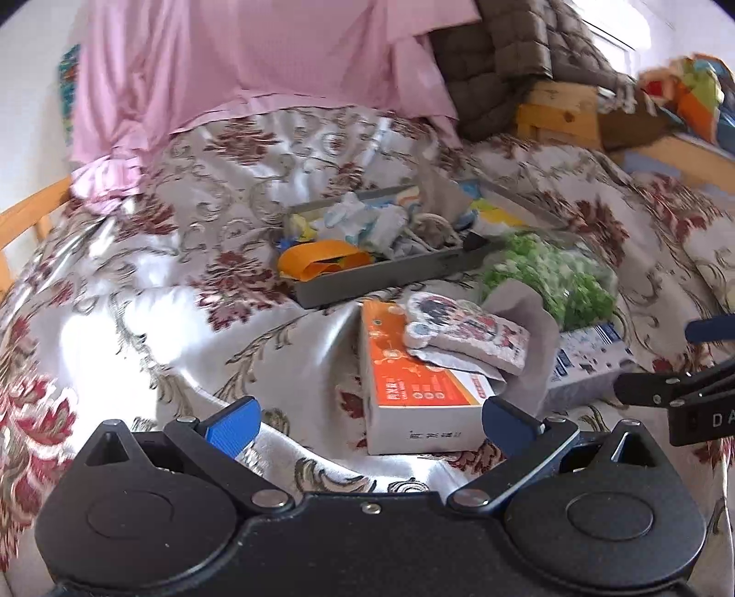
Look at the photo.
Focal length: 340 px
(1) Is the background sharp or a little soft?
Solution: A little soft
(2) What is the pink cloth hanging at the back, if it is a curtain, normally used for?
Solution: Covering a window
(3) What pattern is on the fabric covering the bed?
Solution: It has dark red flowers and curling, leafy scrolls on a pale, shiny background.
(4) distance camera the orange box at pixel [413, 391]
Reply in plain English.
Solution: About 19.5 centimeters from the camera.
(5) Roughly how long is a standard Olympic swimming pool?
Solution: 50 metres
